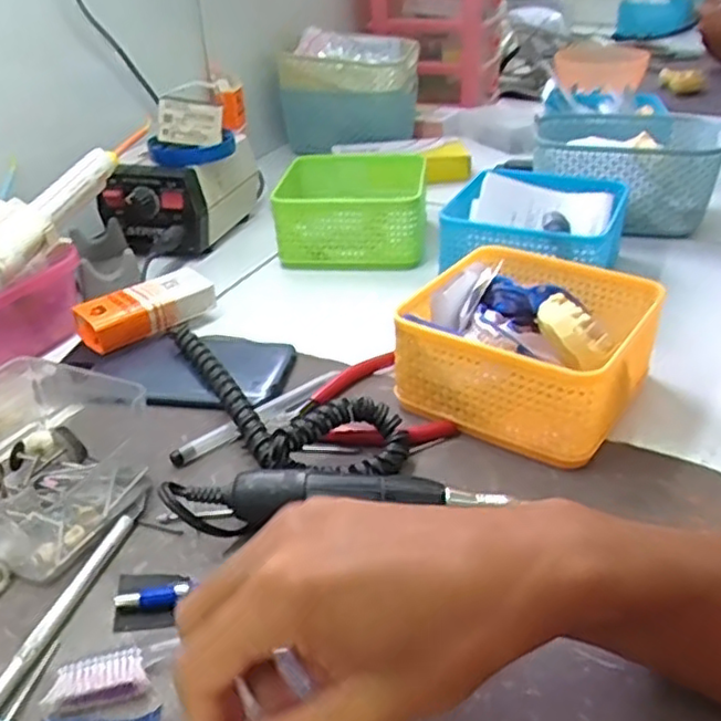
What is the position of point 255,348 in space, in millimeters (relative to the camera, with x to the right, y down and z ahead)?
(-74, -8, 513)

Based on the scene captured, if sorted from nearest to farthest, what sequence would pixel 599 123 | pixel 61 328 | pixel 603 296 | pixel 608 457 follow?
pixel 608 457
pixel 603 296
pixel 61 328
pixel 599 123

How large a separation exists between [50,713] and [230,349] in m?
0.272

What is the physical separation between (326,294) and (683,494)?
370 millimetres

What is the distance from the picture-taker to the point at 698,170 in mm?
623

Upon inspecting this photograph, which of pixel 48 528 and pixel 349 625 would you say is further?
pixel 48 528

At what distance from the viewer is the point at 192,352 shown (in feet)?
1.594

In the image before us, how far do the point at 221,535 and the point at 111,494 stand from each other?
0.230 ft

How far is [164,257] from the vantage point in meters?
0.669

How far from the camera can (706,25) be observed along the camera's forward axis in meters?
1.294

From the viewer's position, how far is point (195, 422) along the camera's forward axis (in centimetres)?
44.6

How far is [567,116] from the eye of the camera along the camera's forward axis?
2.545 ft

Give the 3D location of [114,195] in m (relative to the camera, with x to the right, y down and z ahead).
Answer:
(-0.219, -0.147, 0.644)

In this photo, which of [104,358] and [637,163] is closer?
[104,358]

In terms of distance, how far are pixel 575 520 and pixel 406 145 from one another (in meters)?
0.689

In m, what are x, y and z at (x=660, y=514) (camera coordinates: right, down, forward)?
(0.157, 0.081, 0.379)

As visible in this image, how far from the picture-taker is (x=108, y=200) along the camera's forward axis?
645 millimetres

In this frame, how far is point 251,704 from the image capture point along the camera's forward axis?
270 millimetres

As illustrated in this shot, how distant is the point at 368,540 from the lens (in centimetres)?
24.3

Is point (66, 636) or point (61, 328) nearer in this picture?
point (66, 636)

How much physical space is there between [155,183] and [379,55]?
42.6 cm

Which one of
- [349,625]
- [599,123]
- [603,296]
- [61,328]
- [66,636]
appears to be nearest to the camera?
[349,625]

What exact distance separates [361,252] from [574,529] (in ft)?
1.359
